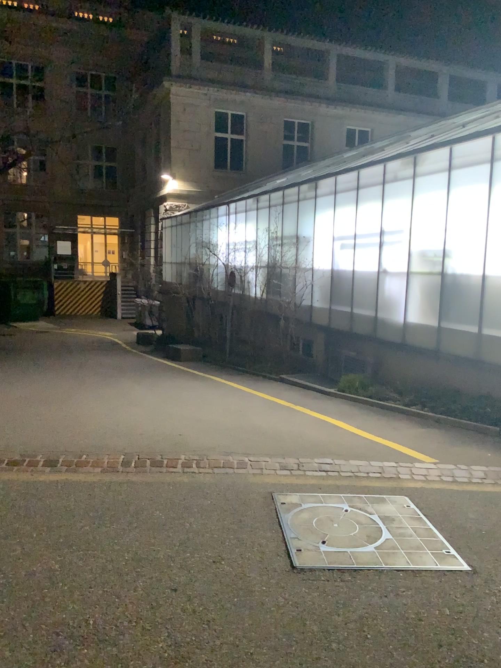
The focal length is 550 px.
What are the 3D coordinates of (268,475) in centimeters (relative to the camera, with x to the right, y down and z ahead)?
(16, 125, 467)

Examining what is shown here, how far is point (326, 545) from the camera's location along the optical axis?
3496 millimetres

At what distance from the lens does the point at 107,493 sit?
13.7 ft

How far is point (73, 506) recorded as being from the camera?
12.8 ft

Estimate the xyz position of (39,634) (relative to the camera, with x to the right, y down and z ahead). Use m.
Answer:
(-0.97, 1.41, 2.55)

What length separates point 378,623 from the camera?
2758mm

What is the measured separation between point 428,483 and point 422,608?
1.79 meters

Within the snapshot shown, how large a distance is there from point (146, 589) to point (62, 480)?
5.60ft

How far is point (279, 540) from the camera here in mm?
3555

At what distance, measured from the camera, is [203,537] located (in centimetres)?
355

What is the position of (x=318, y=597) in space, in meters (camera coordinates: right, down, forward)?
(0.37, 1.44, 2.94)

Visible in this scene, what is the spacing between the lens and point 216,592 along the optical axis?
2949 millimetres

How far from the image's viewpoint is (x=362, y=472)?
15.5 ft

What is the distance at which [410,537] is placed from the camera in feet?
12.0
